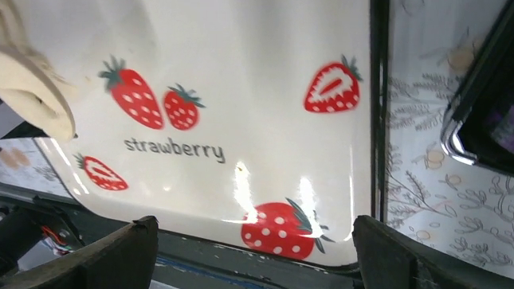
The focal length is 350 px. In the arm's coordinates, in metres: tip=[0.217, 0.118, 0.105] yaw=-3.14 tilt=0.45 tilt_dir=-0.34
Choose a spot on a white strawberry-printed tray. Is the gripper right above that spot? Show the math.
White strawberry-printed tray: at (208, 75)
Going straight down, the gripper lands at: (322, 111)
Offset right in the picture ≈ -0.081 m
Offset up in the picture ≈ 0.010 m
Picture right, in the arm's axes = (cos(yaw), sin(yaw)) = (cos(-3.14), sin(-3.14)) = (-1.000, -0.002)
Picture up, in the arm's axes = (-sin(yaw), cos(yaw)) = (0.002, -1.000)
Move = offset right * picture right + offset up * picture up = -0.081 * (-1.000, -0.002) + 0.010 * (0.002, -1.000) = (0.081, -0.010) m
Target = tip + move = (0.217, 0.118) + (0.081, -0.010) = (0.298, 0.108) m
Length of the move = sqrt(0.081^2 + (-0.010)^2) = 0.082 m
Lined up (within 0.02 m)? 0.082 >= 0.02, so no
